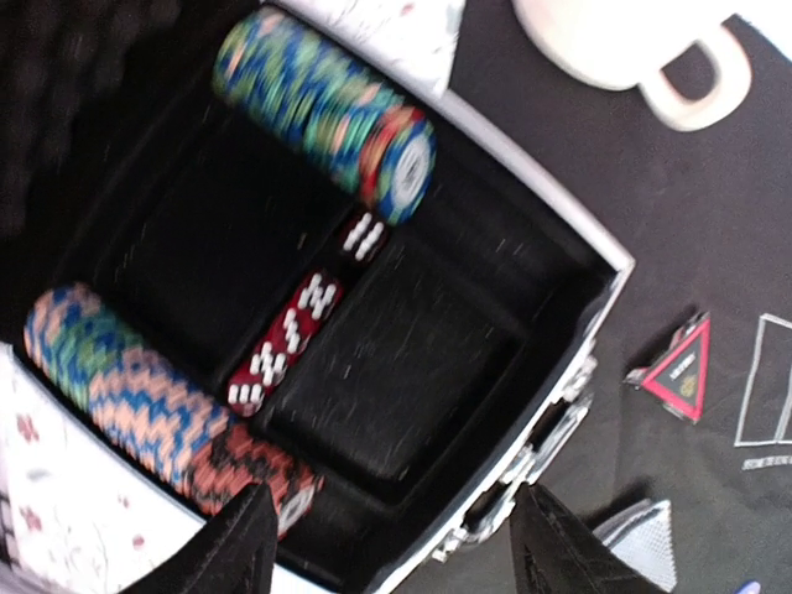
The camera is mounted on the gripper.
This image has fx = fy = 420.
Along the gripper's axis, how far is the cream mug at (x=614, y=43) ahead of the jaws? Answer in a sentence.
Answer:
In the gripper's forward direction, the gap from the tips to the cream mug at (x=614, y=43) measures 5.3 inches.
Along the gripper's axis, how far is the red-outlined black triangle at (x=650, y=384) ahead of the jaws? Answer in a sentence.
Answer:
In the gripper's forward direction, the gap from the tips to the red-outlined black triangle at (x=650, y=384) measures 3.7 inches.
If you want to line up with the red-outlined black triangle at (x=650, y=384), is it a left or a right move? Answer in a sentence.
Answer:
To line up with the red-outlined black triangle at (x=650, y=384), the gripper must shift right.
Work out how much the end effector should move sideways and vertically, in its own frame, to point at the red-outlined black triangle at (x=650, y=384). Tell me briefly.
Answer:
It's 5.5 inches right and 1.7 inches down.
